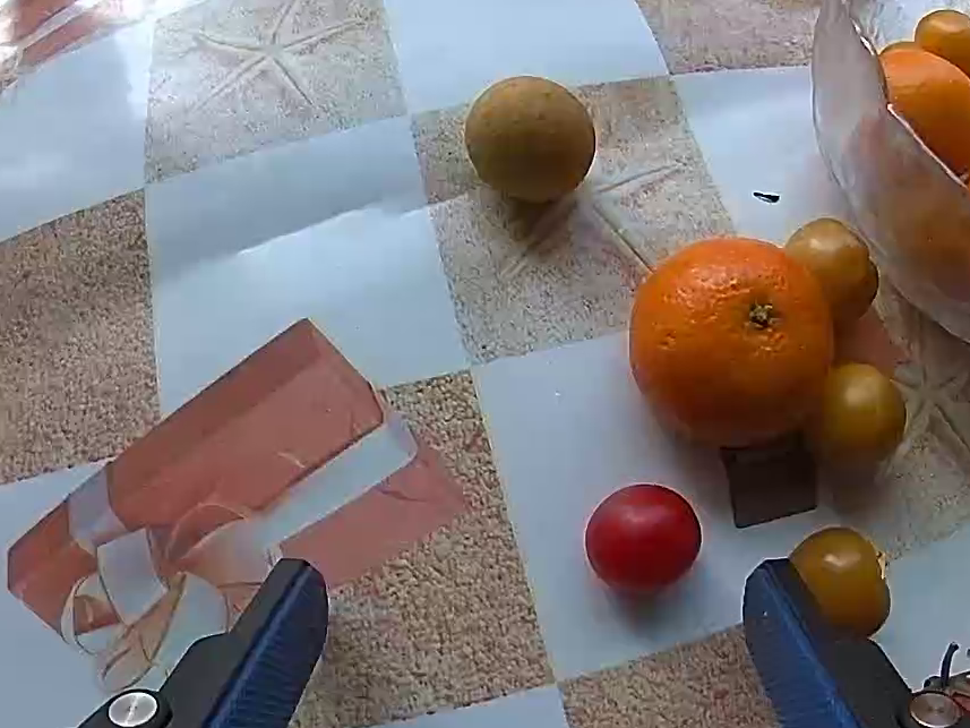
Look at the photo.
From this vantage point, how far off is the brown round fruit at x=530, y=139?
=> about 13.1 cm
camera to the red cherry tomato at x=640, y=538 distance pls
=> about 11.6 cm
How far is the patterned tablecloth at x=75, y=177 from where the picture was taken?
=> about 14.4 cm
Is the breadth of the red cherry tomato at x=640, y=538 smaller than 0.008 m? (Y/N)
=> N
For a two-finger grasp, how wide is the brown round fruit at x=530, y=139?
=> about 2.7 cm
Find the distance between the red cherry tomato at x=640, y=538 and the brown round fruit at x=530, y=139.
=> about 7.8 cm
